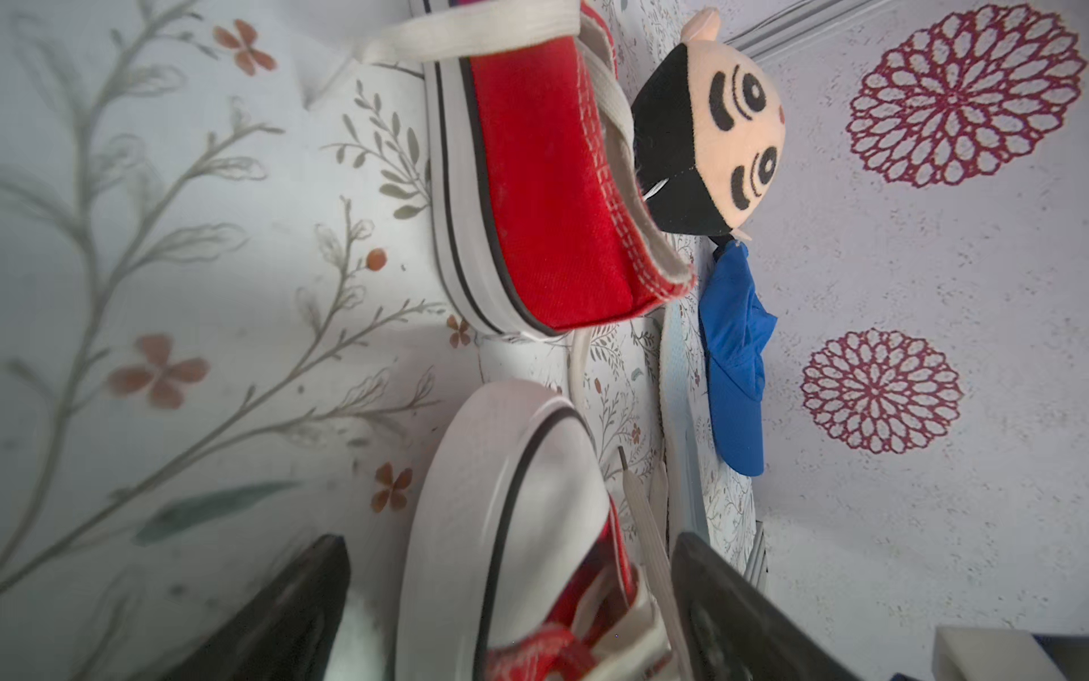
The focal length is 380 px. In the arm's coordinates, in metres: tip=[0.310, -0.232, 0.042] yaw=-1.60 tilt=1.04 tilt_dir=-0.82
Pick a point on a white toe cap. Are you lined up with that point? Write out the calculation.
White toe cap: at (553, 507)
Where the gripper would land if it went straight down: (518, 552)
Offset right in the image ~ 0.011 m
Offset up in the image ~ 0.009 m
Image right, in the arm's axes = (cos(yaw), sin(yaw)) = (cos(-1.60), sin(-1.60)) = (-0.029, -1.000)
Image up, in the arm's axes = (-sin(yaw), cos(yaw)) = (1.000, -0.029)
Move = offset right * image right + offset up * image up = 0.011 * (-0.029, -1.000) + 0.009 * (1.000, -0.029) = (0.009, -0.011) m
Target = tip + move = (0.310, -0.232) + (0.009, -0.011) = (0.319, -0.243) m
Length of the move = sqrt(0.009**2 + (-0.011)**2) = 0.014 m
Lined up (within 0.02 m)? 0.014 < 0.02, so yes
